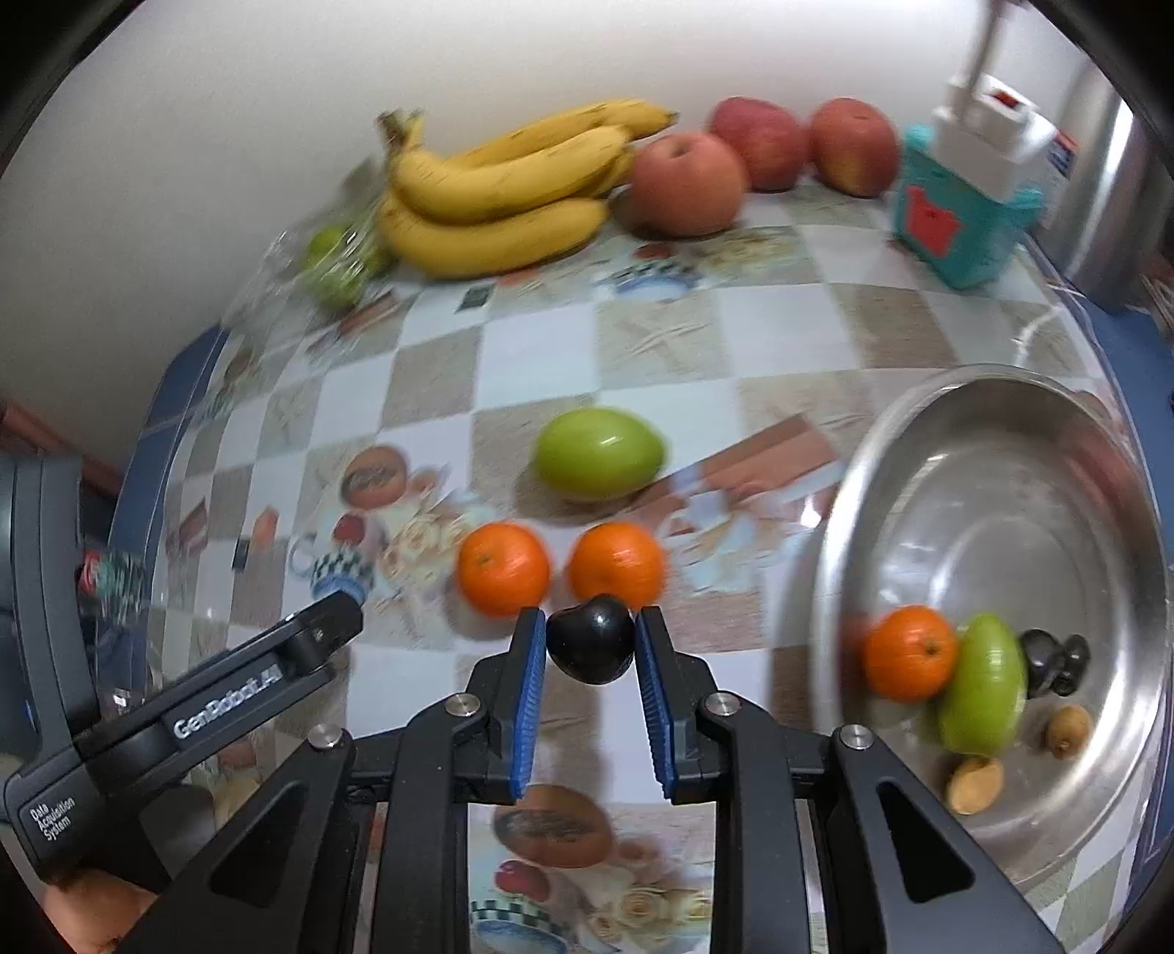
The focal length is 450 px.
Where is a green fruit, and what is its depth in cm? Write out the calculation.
Pixel: (599, 453)
Opposite edges: (531, 454), (668, 454)
Span in the image = 668 - 531 = 137 px
Real span: about 5.5 cm
Distance from the camera = focal length * real span / span in the image = 450 * 5.5 / 137 = 18.1 cm
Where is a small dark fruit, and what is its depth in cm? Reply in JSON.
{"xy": [591, 648], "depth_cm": 11.7}
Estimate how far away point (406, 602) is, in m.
0.205
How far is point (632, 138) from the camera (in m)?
0.226
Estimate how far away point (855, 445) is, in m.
0.174
